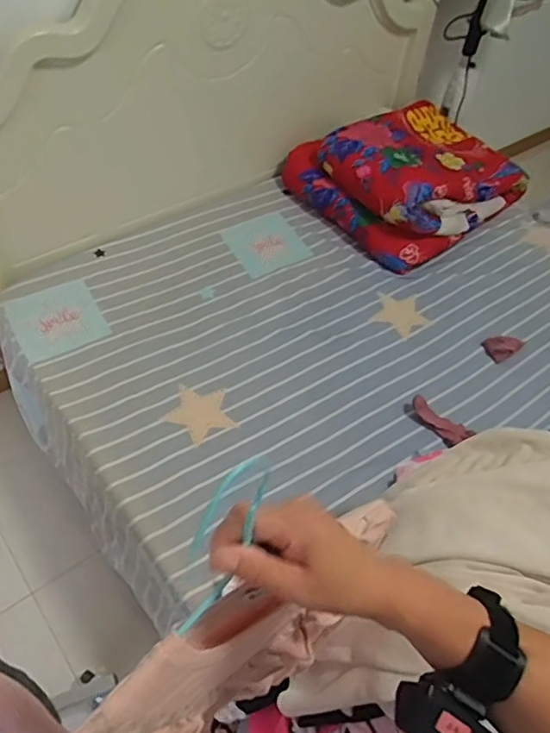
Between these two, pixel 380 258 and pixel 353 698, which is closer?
pixel 353 698

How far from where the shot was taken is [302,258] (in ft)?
5.388

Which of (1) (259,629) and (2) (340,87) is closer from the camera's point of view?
(1) (259,629)

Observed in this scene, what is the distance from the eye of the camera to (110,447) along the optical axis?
1203mm

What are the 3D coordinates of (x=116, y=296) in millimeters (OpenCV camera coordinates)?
(-411, -182, 1527)

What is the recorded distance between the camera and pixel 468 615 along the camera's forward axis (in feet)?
1.293

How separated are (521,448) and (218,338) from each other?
840 mm

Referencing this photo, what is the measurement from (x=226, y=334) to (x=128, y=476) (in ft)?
1.583

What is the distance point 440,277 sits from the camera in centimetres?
166.1

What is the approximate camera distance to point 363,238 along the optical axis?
164.9cm

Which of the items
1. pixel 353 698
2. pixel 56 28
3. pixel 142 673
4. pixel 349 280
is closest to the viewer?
pixel 142 673

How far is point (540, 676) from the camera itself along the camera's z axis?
0.378 meters

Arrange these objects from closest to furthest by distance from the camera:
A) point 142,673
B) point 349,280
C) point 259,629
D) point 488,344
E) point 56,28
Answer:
point 142,673, point 259,629, point 56,28, point 488,344, point 349,280

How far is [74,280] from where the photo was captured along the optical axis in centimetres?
152.1

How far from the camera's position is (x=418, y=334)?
5.129 feet

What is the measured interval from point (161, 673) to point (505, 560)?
0.492 meters

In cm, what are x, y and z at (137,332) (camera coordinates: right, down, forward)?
(-34.5, -8.5, 147.5)

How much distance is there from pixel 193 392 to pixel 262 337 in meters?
0.267

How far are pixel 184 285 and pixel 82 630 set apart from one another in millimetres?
884

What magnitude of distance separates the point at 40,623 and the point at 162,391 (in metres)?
0.651

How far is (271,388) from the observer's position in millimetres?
1439

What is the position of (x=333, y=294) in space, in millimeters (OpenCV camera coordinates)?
(156, -193, 1580)

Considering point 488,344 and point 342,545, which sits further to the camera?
point 488,344
